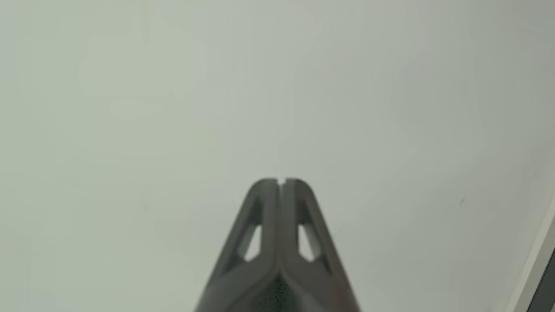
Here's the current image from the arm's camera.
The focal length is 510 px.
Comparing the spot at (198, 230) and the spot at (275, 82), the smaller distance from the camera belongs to the spot at (275, 82).
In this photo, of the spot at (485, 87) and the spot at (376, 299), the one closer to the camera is the spot at (485, 87).
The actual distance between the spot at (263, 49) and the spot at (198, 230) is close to 25.9 centimeters.
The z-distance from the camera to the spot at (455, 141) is 62.3 centimeters.
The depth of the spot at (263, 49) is 55.9 centimeters.
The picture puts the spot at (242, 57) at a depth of 56.3 centimeters.
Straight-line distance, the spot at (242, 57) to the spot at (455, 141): 28.3 centimeters.
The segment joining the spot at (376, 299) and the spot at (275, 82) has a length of 36.6 centimeters.
